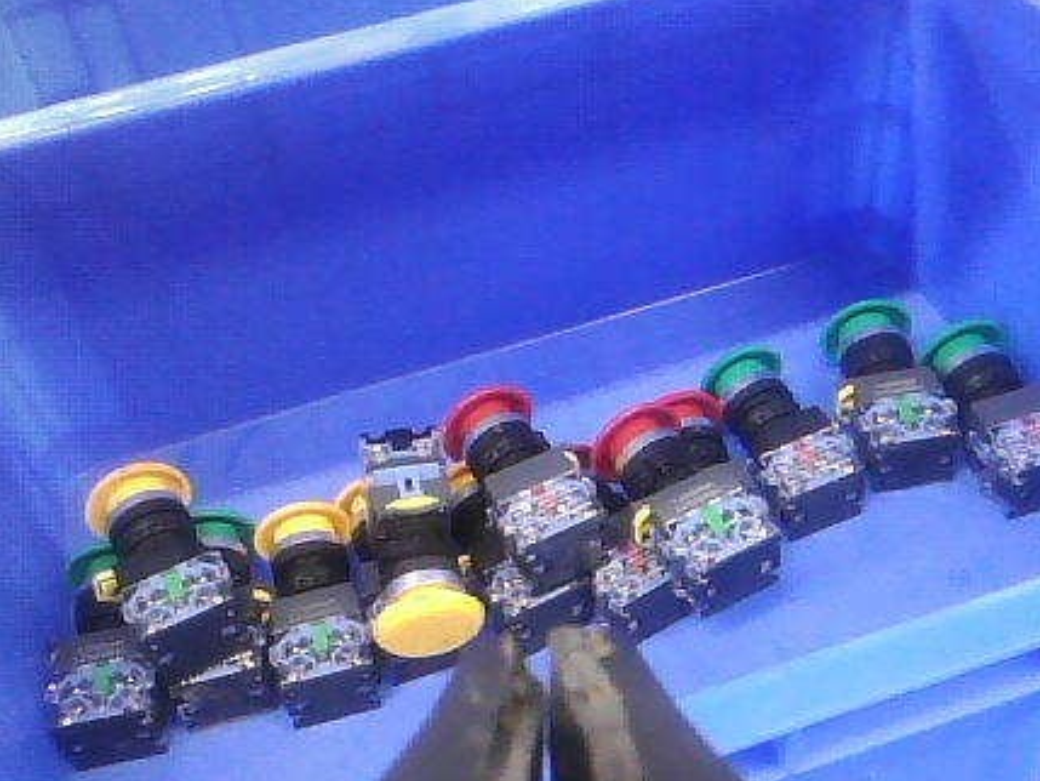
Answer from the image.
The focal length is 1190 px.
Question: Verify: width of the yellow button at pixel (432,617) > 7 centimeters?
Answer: No

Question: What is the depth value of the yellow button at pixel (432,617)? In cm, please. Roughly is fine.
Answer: Approx. 40 centimeters

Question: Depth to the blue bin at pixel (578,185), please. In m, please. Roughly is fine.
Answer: Approx. 0.51 meters

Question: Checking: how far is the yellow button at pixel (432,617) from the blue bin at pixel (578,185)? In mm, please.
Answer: Approx. 207 millimeters

